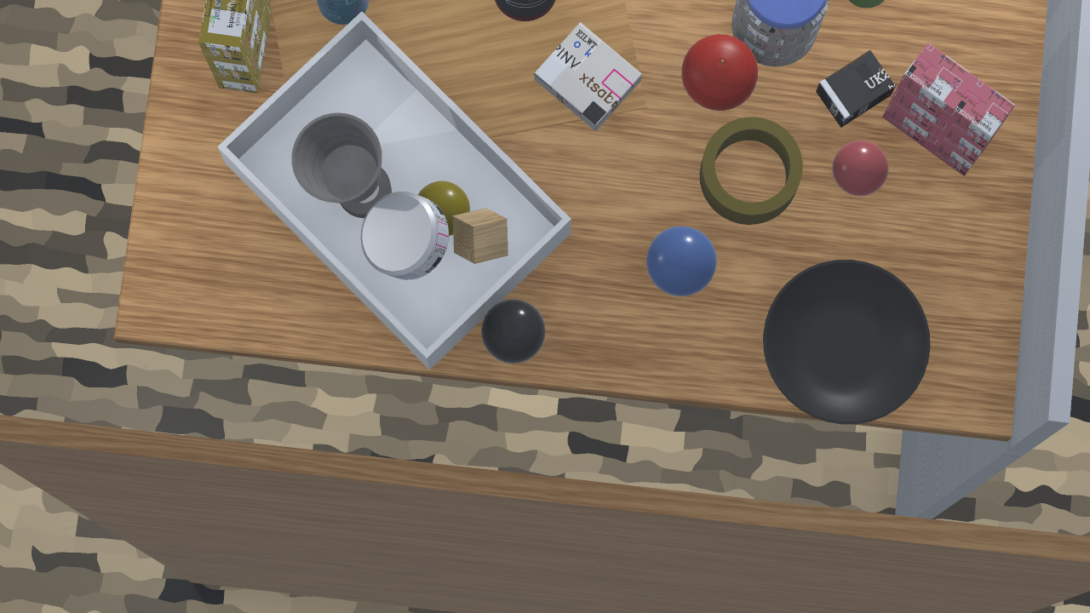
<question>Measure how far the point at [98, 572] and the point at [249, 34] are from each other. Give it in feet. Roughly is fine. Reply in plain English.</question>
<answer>~4 feet</answer>
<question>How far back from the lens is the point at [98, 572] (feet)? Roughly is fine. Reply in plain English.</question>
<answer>12 feet or so.</answer>
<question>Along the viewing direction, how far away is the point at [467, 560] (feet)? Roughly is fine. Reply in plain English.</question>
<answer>That's 9 feet.</answer>
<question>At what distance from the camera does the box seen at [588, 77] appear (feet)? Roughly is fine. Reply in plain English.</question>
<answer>Close to 9 feet.</answer>
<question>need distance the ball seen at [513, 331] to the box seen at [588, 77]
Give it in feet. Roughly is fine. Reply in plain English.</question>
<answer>I'd say 1 foot.</answer>
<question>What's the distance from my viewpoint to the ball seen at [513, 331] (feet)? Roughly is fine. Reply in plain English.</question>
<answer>9 feet, roughly.</answer>
